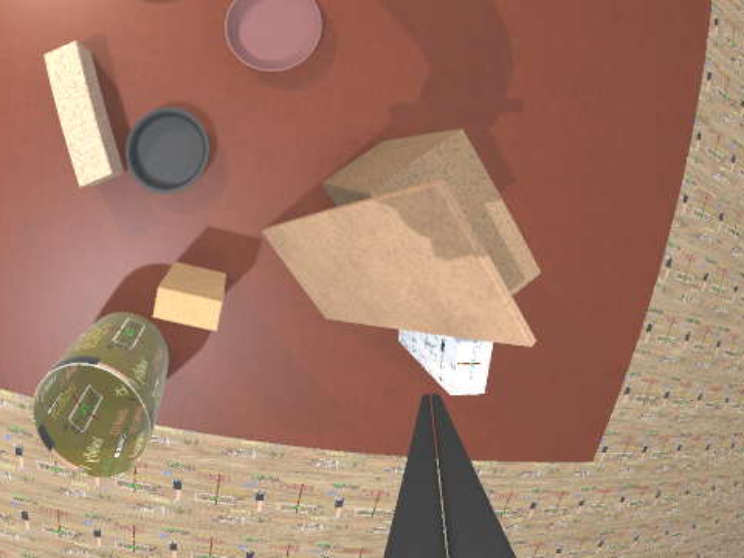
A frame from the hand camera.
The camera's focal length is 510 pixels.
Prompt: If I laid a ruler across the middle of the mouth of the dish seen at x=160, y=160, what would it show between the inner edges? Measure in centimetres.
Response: 6.7

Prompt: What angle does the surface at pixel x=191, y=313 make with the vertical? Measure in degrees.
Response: 90

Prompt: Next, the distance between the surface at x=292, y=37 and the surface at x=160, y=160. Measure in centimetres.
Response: 15.6

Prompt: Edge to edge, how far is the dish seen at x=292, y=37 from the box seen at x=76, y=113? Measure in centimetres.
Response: 11.9

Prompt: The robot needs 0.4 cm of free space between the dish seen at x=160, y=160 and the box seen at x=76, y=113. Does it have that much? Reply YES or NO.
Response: YES

